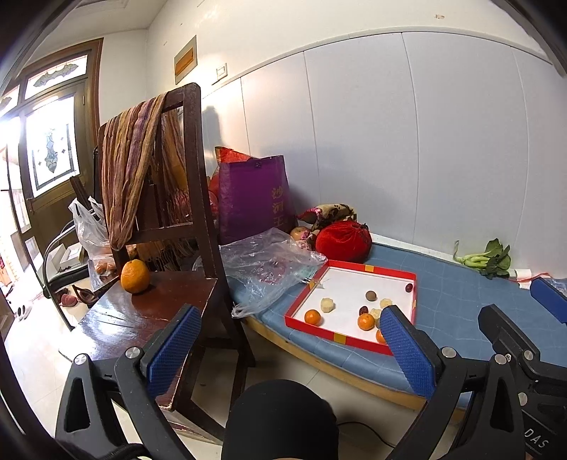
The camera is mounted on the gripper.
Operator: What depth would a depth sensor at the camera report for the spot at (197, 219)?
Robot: Approximately 45.4 centimetres.
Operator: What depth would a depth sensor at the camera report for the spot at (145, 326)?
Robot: Approximately 35.1 centimetres.
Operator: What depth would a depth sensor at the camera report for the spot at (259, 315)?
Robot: Approximately 48.7 centimetres.
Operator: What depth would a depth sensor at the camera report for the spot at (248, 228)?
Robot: Approximately 66.6 centimetres.
